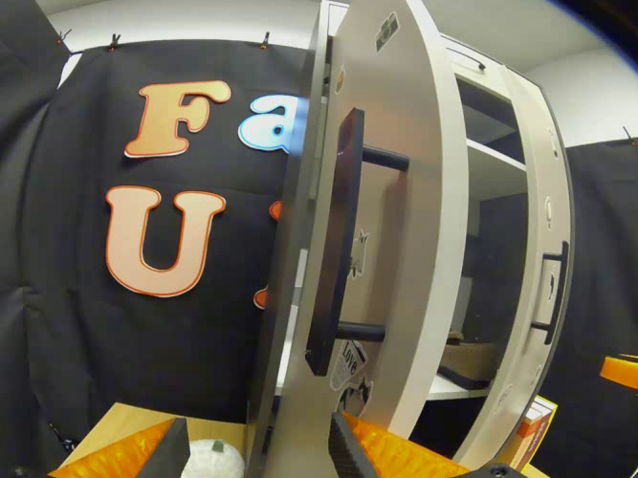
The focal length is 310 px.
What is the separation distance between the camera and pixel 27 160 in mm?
551

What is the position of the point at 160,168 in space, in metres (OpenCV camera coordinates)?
(-0.406, -0.228, 0.717)

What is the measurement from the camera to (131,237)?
2.204 ft

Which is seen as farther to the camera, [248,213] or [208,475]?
[248,213]

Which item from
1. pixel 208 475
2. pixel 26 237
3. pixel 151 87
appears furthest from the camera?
pixel 151 87

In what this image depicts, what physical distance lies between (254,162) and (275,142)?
0.291ft

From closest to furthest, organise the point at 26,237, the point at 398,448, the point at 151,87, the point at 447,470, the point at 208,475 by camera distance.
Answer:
the point at 447,470 < the point at 398,448 < the point at 208,475 < the point at 26,237 < the point at 151,87

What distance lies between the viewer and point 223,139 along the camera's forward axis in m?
0.78

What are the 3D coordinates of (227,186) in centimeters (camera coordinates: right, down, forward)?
(-23.4, -16.1, 76.7)

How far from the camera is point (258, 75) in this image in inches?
32.97

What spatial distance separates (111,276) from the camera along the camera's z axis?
0.65 m

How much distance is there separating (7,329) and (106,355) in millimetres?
308

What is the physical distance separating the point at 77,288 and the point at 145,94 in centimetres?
67.9

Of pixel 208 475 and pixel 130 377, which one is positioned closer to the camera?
pixel 208 475

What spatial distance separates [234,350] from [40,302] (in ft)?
1.89

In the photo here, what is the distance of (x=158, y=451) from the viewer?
8.3cm

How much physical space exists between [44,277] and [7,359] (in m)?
0.29

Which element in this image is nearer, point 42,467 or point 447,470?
point 447,470

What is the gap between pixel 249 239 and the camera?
770 mm

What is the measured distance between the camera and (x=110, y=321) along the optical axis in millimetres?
634

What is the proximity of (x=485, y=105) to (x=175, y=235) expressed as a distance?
88.5 cm

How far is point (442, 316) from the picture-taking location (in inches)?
5.43

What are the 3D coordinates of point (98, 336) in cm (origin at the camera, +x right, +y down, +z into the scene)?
(-58.2, 28.1, 61.6)
